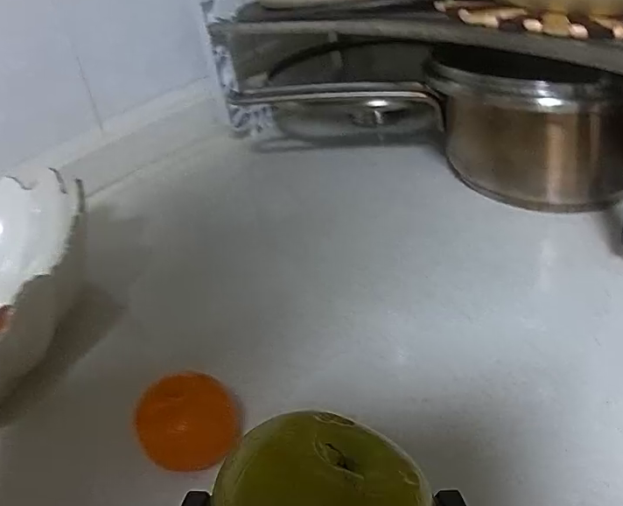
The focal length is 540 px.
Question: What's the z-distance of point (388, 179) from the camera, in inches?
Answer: 16.3

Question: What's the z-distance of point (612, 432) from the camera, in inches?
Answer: 7.7

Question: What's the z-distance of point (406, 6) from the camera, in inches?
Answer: 13.8

